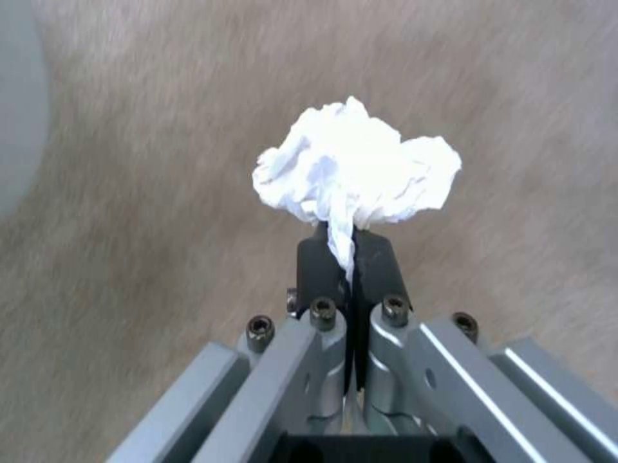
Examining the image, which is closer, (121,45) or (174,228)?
(174,228)

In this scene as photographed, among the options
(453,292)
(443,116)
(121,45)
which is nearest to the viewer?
(453,292)

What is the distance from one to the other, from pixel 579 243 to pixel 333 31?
39.8 cm

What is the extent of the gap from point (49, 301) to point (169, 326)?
0.534 feet

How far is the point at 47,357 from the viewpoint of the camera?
36.7 cm

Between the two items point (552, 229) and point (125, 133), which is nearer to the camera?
point (552, 229)

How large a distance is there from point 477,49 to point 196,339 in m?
0.498

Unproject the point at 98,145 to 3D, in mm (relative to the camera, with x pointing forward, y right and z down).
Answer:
(463, -317, -98)

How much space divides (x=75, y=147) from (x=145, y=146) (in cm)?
10.9

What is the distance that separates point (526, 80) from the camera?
443 millimetres

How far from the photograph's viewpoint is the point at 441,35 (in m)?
0.480

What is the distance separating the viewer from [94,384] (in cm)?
35.4

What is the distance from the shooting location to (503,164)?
40.5cm

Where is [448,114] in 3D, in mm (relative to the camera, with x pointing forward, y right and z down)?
(435, 192, -124)

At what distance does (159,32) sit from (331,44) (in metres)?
0.294

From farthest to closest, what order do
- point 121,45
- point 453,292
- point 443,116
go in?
1. point 121,45
2. point 443,116
3. point 453,292

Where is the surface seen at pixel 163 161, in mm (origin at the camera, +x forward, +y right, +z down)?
(446, -210, -76)

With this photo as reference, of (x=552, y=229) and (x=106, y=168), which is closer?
(x=552, y=229)

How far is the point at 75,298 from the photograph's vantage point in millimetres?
389

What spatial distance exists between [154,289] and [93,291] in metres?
0.080

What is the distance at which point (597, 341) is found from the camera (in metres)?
0.330

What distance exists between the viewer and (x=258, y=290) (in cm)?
37.5

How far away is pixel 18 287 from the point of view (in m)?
0.397
